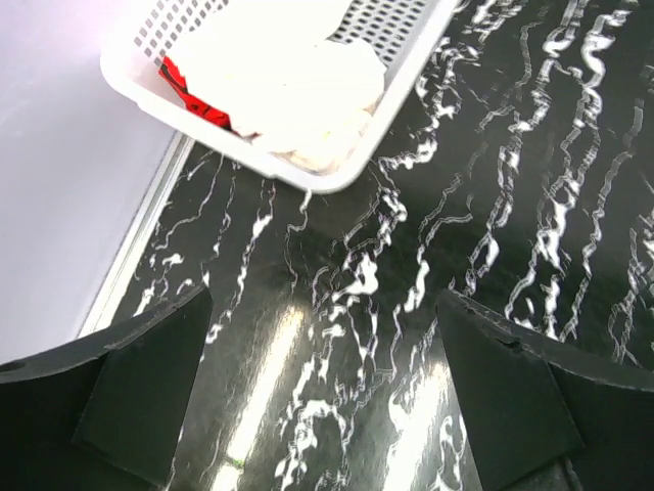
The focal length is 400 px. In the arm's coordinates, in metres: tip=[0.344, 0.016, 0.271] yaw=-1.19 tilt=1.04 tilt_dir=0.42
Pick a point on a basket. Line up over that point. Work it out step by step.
Basket: at (220, 138)
Going straight down, the gripper lands at: (345, 313)
Offset right in the image ≈ -0.101 m
Offset up in the image ≈ 0.141 m
Image right, in the arm's axes = (cos(yaw), sin(yaw)) = (cos(-1.19), sin(-1.19)) = (0.372, -0.928)
Image up, in the arm's axes = (-sin(yaw), cos(yaw)) = (0.928, 0.372)
Move = offset right × image right + offset up × image up = -0.101 × (0.372, -0.928) + 0.141 × (0.928, 0.372) = (0.093, 0.146) m
Target = tip + move = (0.344, 0.016) + (0.093, 0.146) = (0.437, 0.162) m
Length of the move = √(0.093² + 0.146²) = 0.173 m
Lined up already (within 0.02 m)? 0.173 ≥ 0.02, so no
